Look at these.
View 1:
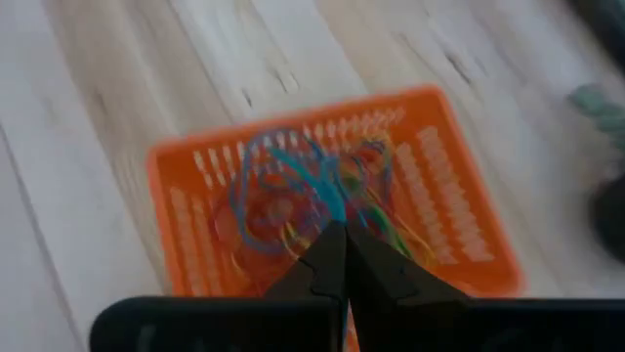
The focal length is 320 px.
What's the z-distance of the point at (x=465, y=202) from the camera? 17.2 centimetres
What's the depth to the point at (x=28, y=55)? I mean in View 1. 19.9 centimetres
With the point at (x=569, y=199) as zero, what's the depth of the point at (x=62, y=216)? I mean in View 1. -5.9 centimetres
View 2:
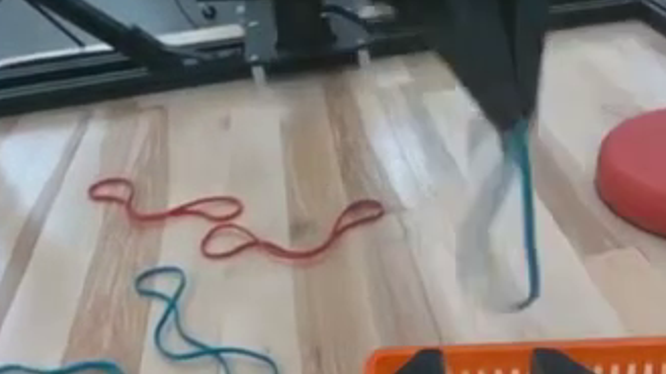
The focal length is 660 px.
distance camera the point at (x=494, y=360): 26.6 centimetres
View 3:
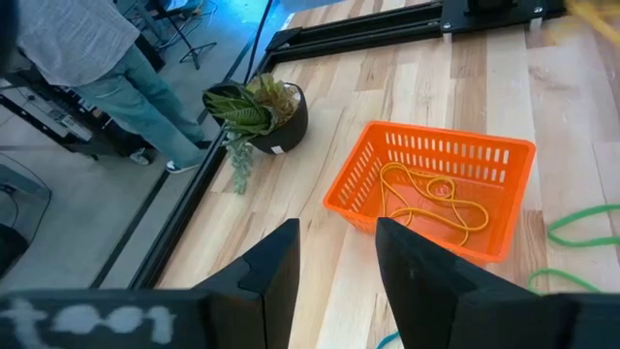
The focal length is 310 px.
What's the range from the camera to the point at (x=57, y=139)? 236.9 centimetres
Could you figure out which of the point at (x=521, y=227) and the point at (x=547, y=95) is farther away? the point at (x=547, y=95)
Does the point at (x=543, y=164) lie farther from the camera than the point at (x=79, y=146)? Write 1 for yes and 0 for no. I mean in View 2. 0
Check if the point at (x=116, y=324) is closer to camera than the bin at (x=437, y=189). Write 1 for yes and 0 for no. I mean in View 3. 1
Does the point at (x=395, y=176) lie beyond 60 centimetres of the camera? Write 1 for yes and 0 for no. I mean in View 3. 0
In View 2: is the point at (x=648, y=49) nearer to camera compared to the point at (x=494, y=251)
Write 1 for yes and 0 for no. 0
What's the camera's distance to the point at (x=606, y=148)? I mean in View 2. 44.3 centimetres
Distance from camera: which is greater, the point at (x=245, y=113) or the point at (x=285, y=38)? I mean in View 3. the point at (x=285, y=38)
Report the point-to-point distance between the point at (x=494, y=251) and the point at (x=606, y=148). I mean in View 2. 11.7 centimetres
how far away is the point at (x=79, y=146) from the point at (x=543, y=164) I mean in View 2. 40.1 centimetres
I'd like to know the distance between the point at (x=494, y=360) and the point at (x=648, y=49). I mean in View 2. 49.5 centimetres
